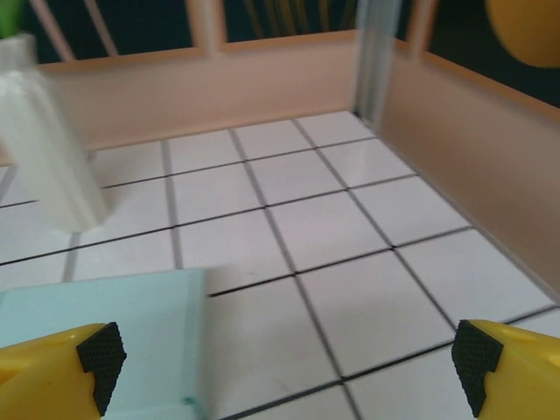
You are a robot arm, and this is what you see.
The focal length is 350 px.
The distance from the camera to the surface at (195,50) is 484 mm.
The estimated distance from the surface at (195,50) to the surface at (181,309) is 389 mm.
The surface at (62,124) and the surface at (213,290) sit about 197 mm from each other.
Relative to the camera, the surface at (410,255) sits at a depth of 325 mm.
